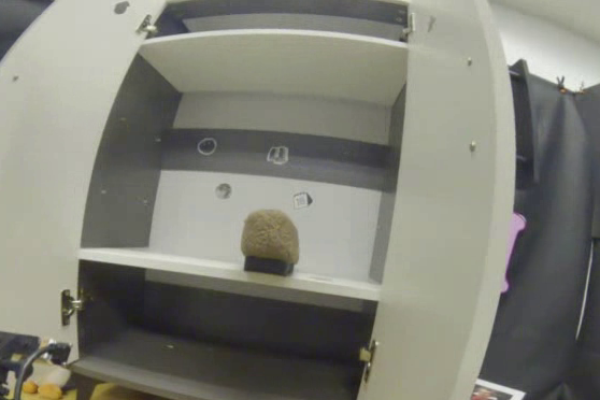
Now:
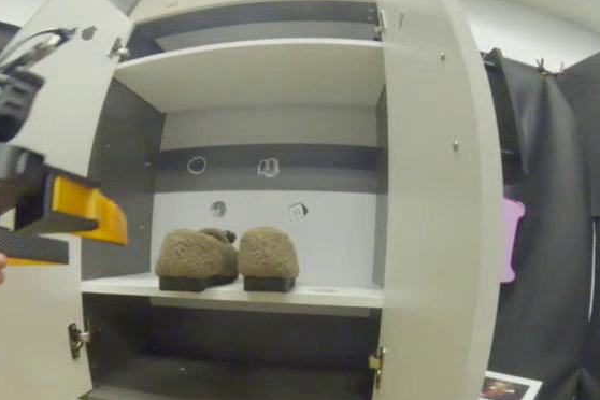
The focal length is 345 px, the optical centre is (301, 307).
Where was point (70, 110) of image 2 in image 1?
[91, 80]
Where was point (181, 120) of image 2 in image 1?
[197, 101]
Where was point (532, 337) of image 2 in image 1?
[519, 348]
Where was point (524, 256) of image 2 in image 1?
[518, 269]
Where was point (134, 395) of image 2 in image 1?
[120, 368]
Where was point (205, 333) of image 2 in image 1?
[196, 314]
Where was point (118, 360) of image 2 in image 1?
[107, 332]
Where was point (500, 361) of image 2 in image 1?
[488, 368]
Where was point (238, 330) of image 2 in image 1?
[229, 312]
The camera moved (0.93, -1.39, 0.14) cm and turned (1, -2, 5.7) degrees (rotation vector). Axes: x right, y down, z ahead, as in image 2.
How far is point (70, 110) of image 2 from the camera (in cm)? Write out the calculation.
Match in image 1: (91, 80)
Lens distortion: too large to triangulate
Estimated depth ≈ 35.0 cm
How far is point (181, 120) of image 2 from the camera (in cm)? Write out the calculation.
Match in image 1: (197, 101)
Lens distortion: too large to triangulate
Estimated depth ≈ 67.0 cm
